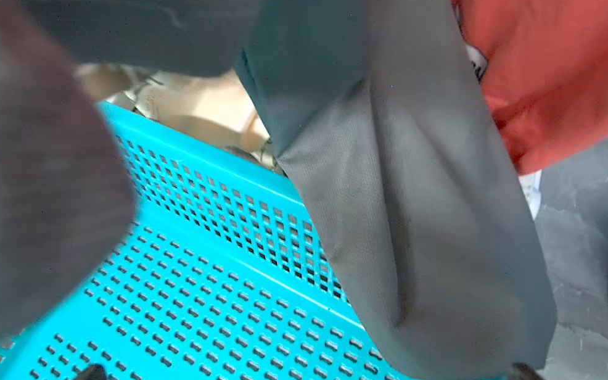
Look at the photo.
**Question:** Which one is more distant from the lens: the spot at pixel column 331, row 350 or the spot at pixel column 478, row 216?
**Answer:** spot at pixel column 331, row 350

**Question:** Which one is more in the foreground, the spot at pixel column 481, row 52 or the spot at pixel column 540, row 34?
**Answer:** spot at pixel column 540, row 34

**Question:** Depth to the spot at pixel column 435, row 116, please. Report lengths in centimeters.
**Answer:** 18.8

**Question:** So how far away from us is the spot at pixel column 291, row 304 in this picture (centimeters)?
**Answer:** 32.6

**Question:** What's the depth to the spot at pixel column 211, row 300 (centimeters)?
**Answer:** 33.3

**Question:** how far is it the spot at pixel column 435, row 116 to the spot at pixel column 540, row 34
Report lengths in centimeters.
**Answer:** 7.5

